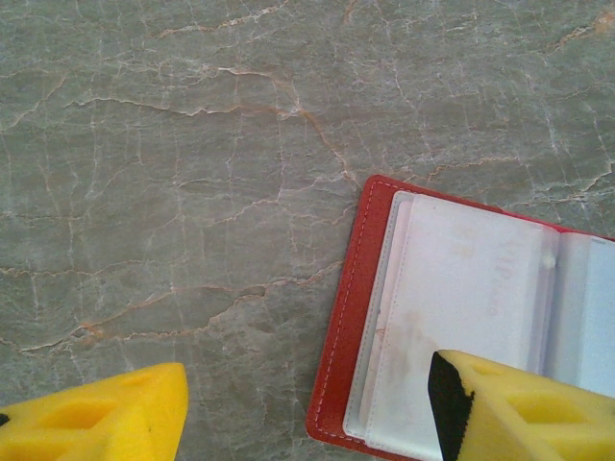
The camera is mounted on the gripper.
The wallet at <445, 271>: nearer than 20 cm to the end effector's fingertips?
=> Yep
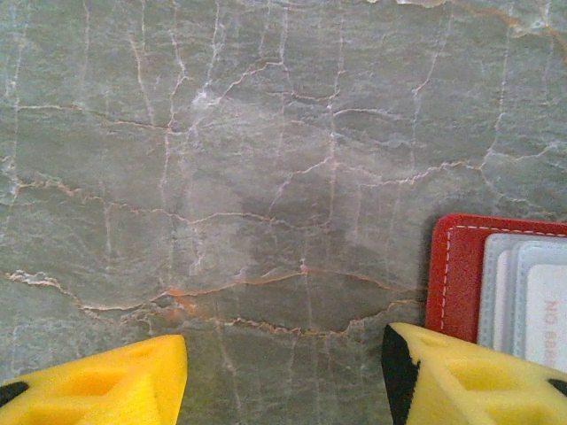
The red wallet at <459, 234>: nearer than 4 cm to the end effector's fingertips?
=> Nope
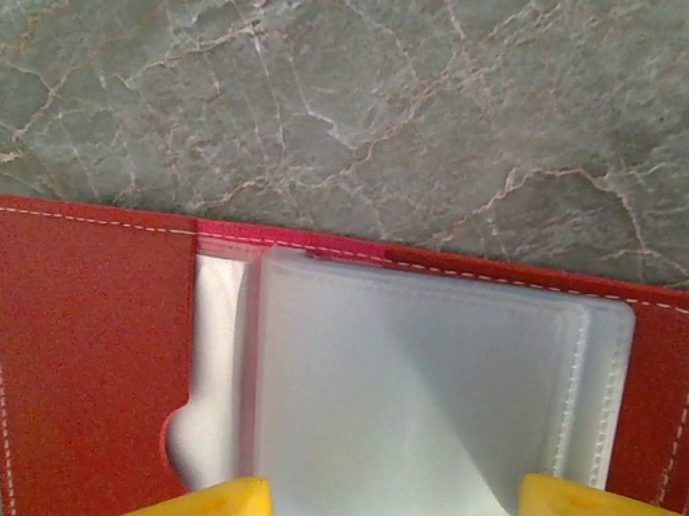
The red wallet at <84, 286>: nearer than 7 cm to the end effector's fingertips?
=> Nope
